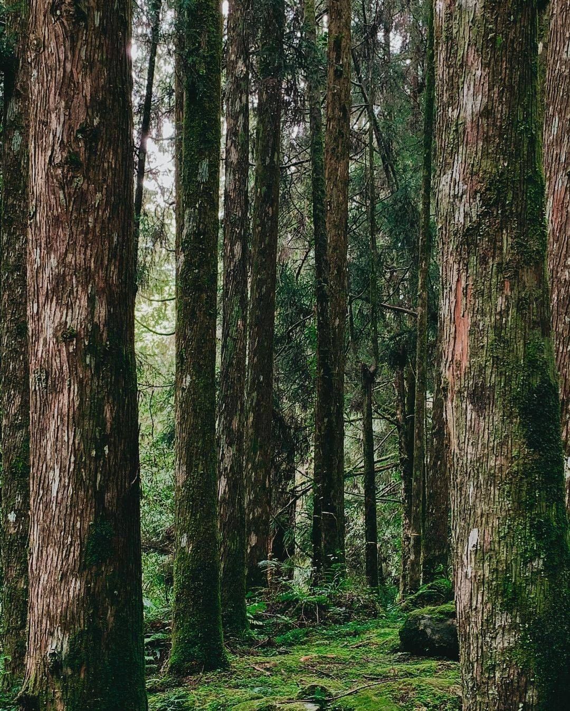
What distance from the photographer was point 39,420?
4105 mm

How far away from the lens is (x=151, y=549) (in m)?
14.3

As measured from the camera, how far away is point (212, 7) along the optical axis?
6.65 metres

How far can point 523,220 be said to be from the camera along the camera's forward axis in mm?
3406

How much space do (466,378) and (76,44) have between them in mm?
3054

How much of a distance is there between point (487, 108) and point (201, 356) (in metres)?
3.52

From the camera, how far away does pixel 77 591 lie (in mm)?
3943

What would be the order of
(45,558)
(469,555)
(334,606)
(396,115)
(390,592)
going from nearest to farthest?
1. (469,555)
2. (45,558)
3. (334,606)
4. (390,592)
5. (396,115)

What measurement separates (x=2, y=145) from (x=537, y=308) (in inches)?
231

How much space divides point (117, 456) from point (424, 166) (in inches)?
307

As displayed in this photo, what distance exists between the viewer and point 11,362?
6633 mm

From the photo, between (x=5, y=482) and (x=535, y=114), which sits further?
(x=5, y=482)

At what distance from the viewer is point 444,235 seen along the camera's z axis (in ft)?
11.9

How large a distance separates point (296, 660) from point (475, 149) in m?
5.48

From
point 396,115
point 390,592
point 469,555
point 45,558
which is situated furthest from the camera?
point 396,115

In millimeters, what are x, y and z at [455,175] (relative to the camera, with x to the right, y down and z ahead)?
(882, -932, 3553)

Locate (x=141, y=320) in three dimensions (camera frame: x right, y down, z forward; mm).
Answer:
(-4408, -1088, 21156)

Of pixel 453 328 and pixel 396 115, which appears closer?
pixel 453 328

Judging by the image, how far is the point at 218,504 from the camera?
846 centimetres

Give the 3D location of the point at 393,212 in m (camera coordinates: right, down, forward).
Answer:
(2.57, -3.37, 16.19)

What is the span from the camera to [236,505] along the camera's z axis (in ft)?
27.2

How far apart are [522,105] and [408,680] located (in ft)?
13.6

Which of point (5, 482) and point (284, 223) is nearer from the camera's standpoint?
point (5, 482)
